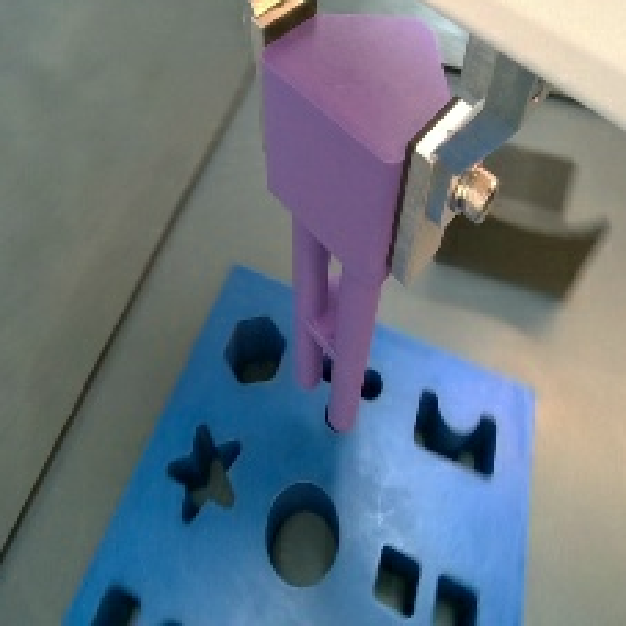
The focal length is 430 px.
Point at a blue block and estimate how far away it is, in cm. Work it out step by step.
Pixel: (426, 503)
Edges: (149, 446), (529, 462)
Size in pixels = sqrt((529 - 149)^2 + (462 - 446)^2) = 380 px
True size ≈ 23.5 cm
Distance from the camera = focal length * true size / size in pixels = 430 * 23.5 / 380 = 26.6 cm
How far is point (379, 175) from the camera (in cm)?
12.7
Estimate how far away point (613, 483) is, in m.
0.307
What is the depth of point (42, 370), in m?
0.309
